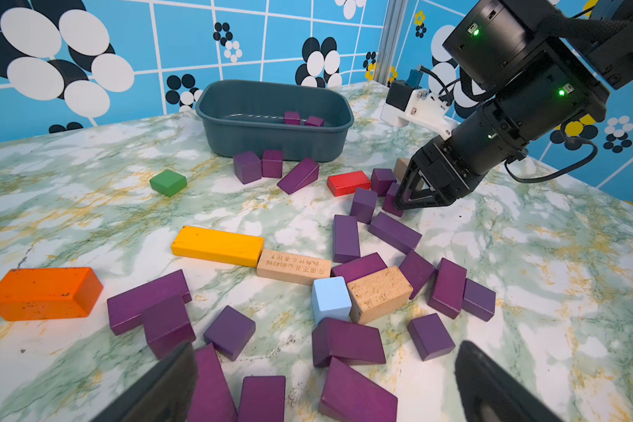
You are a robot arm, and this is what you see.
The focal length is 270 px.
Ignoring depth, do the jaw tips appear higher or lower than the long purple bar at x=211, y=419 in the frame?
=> higher
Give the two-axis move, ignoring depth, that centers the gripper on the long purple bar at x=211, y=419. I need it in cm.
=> left 7.4cm, down 11.5cm
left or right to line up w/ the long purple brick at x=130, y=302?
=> left
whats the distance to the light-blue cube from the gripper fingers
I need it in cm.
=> 14.7cm
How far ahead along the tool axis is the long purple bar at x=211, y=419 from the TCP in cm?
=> 3.7cm
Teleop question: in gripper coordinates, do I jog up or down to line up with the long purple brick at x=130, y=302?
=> down
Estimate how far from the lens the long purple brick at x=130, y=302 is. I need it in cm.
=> 22.7cm
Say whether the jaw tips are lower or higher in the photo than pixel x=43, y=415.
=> higher
